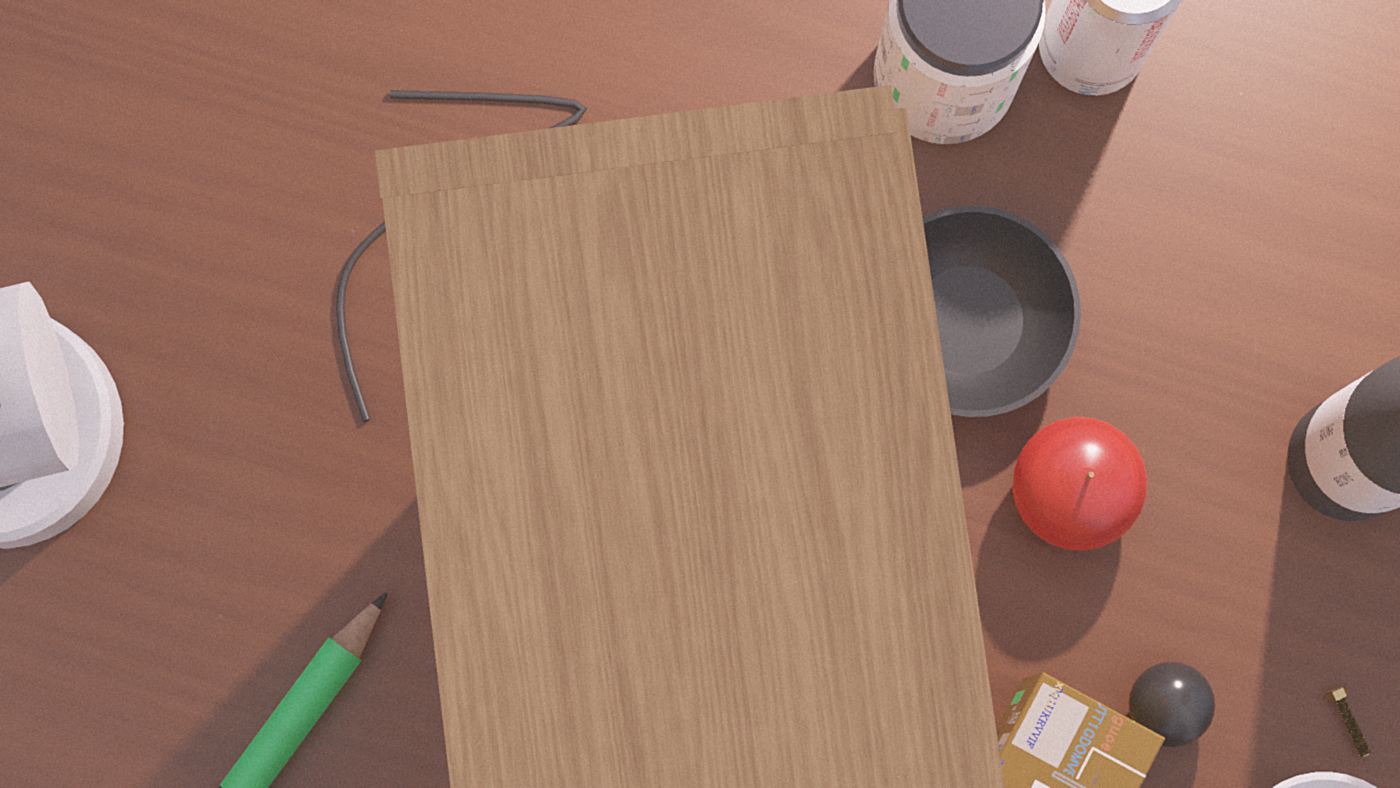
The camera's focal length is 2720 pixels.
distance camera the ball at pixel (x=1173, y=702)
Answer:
1.25 m.
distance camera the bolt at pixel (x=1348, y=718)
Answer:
1.28 m.
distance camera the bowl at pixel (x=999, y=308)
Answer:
1.31 m.
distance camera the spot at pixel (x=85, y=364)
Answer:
1.28 m.
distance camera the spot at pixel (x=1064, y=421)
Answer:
1.27 m.
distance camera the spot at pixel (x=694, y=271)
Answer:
0.78 m.
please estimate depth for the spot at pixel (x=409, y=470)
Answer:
1.31 m.
